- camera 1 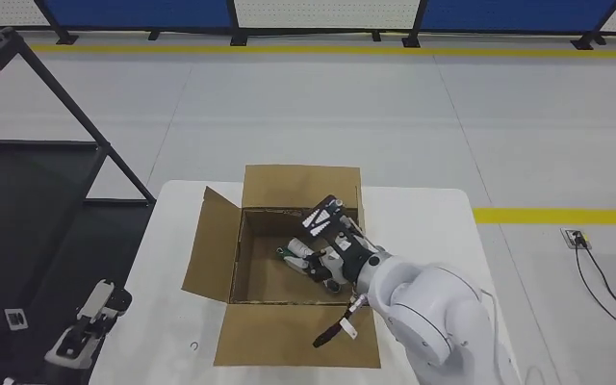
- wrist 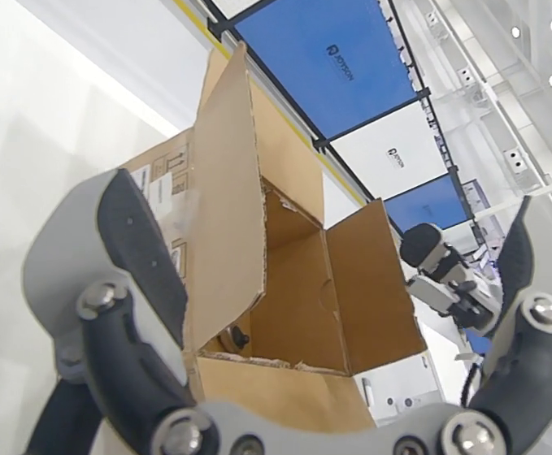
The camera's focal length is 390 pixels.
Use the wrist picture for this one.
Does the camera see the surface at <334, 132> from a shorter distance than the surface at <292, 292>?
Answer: No.
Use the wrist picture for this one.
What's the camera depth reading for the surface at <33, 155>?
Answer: 43 cm.
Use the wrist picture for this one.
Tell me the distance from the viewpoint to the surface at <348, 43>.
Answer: 276 cm.
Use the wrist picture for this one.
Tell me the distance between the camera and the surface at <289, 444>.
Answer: 7 cm.
